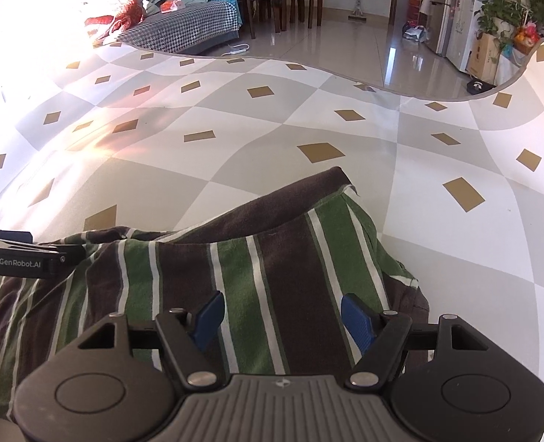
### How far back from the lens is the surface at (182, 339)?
0.073 m

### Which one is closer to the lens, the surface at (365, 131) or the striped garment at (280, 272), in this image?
The striped garment at (280, 272)

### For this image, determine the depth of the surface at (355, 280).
0.173 m

